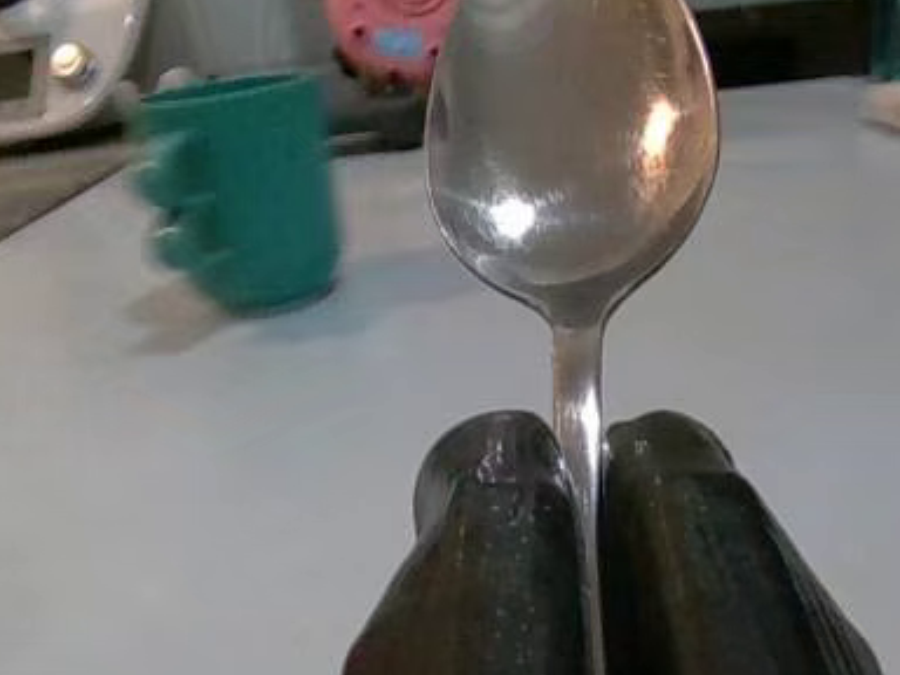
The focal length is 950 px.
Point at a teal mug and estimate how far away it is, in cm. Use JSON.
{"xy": [237, 179], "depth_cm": 38.6}
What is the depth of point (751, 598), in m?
0.065
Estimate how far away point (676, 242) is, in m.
0.119
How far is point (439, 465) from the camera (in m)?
0.092
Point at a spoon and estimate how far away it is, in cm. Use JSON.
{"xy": [570, 108], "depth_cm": 12.0}
